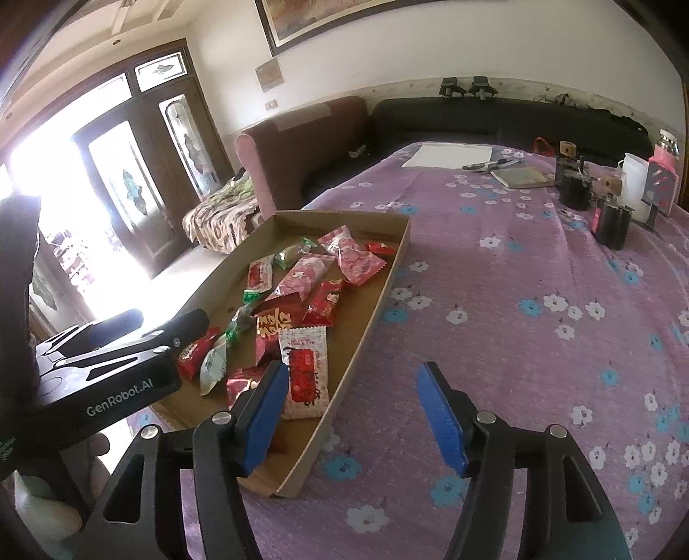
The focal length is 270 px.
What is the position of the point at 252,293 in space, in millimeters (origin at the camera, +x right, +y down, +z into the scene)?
(-104, -3, 266)

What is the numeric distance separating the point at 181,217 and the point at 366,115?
2.214m

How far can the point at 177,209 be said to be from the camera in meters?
2.357

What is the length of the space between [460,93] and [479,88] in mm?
133

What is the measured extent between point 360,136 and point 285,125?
1.931 feet

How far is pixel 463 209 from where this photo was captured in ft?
1.118

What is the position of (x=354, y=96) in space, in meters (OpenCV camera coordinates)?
(0.025, -1.414, 1.492)

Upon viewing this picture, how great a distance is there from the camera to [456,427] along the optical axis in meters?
0.070

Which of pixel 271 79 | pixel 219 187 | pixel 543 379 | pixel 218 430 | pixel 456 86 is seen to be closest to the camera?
pixel 218 430

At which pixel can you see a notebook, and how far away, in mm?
(521, 177), 379 mm

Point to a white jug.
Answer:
[637, 185]

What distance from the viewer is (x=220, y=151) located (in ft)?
8.486

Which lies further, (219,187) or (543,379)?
(219,187)

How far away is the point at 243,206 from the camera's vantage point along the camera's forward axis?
1.741 m

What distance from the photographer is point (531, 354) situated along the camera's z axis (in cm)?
17.2

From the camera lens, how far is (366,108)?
1545 mm

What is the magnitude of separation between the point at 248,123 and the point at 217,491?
10.077 ft

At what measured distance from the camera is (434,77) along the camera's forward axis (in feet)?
3.822

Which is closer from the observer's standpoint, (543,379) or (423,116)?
(543,379)

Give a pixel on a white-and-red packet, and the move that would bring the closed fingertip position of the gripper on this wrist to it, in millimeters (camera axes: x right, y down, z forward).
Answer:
(304, 371), offset (-36, 19, 59)
